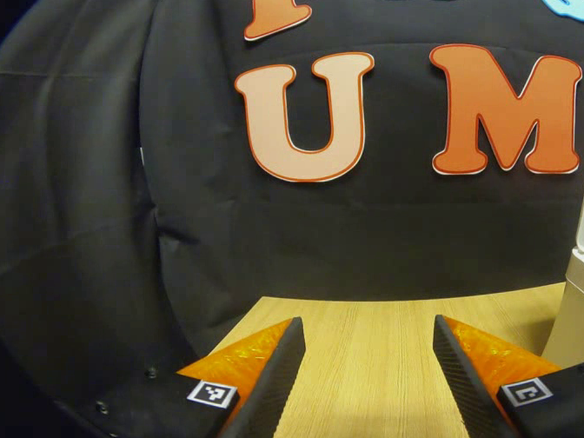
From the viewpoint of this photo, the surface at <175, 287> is 54.6 centimeters away.
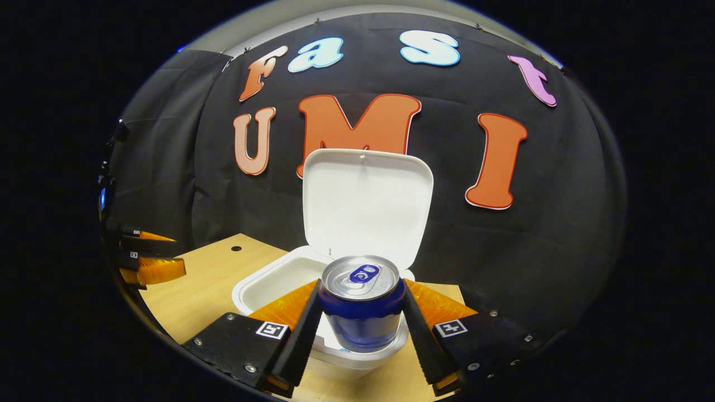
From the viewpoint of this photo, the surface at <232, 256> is 53.6 centimeters away.
